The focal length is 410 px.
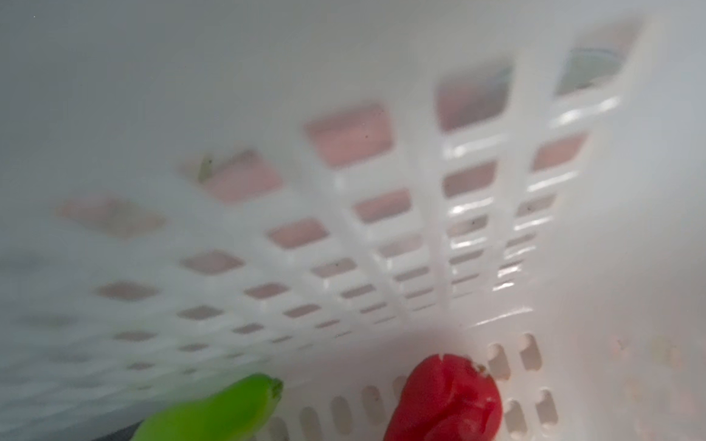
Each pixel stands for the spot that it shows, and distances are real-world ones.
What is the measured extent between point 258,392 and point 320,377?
2.2 cm

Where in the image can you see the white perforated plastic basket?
(594, 393)

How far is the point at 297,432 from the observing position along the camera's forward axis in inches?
4.78

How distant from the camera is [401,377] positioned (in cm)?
11.8

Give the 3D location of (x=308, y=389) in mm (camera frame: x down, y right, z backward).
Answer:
(48, -13, -122)

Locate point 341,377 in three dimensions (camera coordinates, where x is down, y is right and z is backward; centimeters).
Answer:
(4.5, -0.3, -12.1)

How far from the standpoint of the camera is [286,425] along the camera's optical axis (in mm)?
122

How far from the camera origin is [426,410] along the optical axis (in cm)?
10.0

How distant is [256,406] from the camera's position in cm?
10.5

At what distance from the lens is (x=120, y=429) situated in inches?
4.11

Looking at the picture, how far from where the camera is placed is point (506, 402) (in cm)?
11.0

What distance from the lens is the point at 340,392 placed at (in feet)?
0.395
